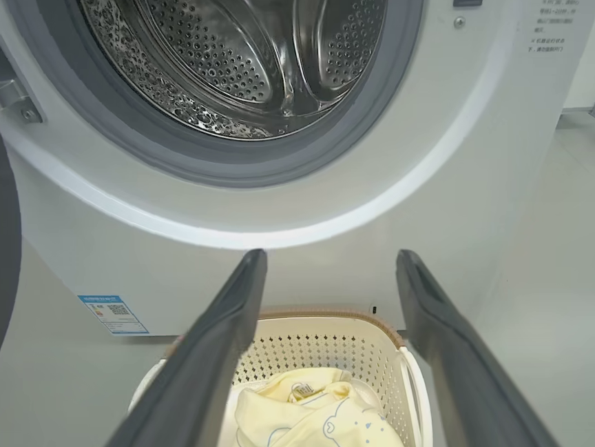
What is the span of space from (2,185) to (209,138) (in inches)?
7.26

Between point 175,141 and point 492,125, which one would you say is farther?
point 175,141

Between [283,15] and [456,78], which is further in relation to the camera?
[283,15]

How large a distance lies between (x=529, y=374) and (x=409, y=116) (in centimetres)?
42.8

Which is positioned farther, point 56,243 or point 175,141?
point 56,243

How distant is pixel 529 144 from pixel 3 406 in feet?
2.597

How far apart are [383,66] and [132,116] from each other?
0.248m

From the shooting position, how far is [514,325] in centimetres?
52.5

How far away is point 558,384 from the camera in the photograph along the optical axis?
0.449m

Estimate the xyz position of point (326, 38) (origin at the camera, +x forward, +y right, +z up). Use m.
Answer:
(0.569, 0.048, 0.320)

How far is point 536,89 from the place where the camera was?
0.254 metres

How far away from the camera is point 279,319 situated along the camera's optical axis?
0.443 m

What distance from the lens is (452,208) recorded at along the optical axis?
345mm

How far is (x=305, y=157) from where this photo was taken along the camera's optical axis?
341 millimetres

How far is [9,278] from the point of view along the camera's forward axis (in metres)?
0.319

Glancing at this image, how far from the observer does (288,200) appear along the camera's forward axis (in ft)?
1.257

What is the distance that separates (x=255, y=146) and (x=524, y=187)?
282 millimetres

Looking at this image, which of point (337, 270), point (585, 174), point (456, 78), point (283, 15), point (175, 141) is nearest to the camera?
point (456, 78)

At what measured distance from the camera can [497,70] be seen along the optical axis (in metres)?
0.250

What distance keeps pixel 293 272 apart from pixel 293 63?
1.299 feet

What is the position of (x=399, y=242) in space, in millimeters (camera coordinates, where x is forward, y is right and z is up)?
(385, 117, -22)

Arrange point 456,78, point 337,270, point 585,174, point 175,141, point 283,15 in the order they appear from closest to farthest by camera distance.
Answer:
point 456,78
point 175,141
point 337,270
point 283,15
point 585,174

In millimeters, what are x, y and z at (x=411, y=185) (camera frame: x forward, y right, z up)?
(333, 115, 38)
